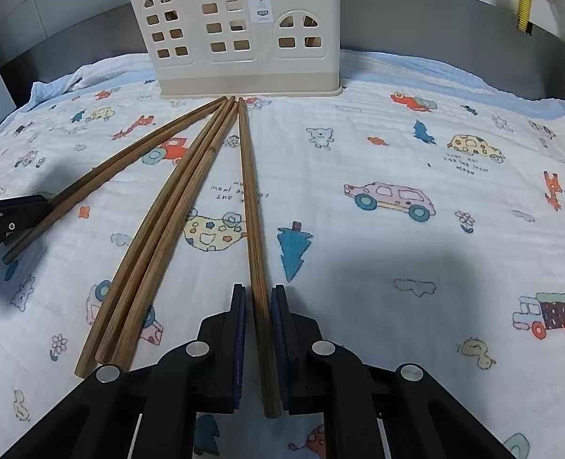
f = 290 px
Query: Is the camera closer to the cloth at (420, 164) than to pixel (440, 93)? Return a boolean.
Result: true
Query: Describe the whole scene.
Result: Several thin brown sticks that look like chopsticks lie on a white cloth printed with cartoon cars, trees and animals. A cream plastic container with rows of holes stands at the back. Black gripper fingers reach in from the bottom edge around one of the sticks.
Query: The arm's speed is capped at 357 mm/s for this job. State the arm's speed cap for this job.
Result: The arm's speed is capped at 357 mm/s.
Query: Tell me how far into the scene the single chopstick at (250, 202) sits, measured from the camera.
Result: The camera is 16.1 cm from the single chopstick at (250, 202).
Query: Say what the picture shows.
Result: The picture shows a black gripper over thin brown sticks on a cartoon-print white cloth, with a perforated cream container behind them.
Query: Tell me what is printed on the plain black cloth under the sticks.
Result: The cloth is not plain black; it is white with colourful cartoon prints such as cars, trees and animals.
